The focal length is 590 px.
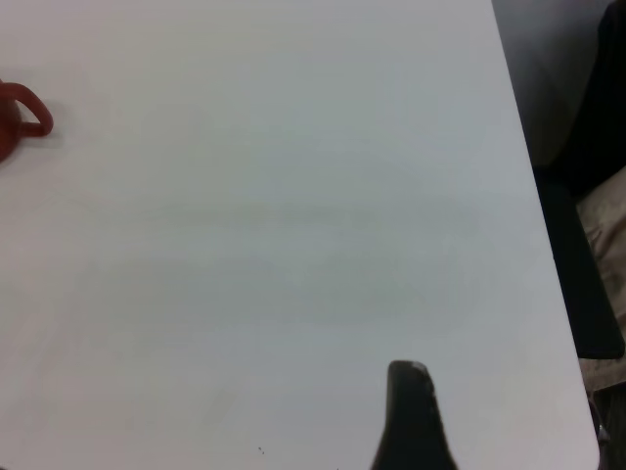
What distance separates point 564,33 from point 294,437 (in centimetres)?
79.7

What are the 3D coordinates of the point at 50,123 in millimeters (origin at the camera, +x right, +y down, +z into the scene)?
(-239, -108, 558)

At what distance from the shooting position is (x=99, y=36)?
64.0 cm

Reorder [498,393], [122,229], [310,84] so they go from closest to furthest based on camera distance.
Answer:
1. [498,393]
2. [122,229]
3. [310,84]

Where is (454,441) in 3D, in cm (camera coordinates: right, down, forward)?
(11.0, 15.0, 44.8)

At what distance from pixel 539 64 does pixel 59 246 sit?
819mm

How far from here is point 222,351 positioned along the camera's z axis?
47.6cm

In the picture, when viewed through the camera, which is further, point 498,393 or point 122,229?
point 122,229

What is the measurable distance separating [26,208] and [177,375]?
8.36 inches

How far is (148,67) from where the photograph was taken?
2.036ft

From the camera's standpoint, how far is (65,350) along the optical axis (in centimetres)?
47.3

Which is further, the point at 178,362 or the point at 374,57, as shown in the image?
the point at 374,57

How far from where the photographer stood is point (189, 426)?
1.469ft

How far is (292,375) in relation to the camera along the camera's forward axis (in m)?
0.468

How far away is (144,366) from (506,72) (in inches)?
18.29

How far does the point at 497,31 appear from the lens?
66.0 cm

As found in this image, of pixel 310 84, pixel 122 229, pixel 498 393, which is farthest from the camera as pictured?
pixel 310 84

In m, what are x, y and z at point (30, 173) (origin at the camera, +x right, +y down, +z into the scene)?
(-0.255, -0.061, 0.553)

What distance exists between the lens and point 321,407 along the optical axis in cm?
45.7

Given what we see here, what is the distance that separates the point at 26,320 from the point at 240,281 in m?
0.173

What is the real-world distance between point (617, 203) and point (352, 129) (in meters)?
0.427

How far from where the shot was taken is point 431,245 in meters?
0.529
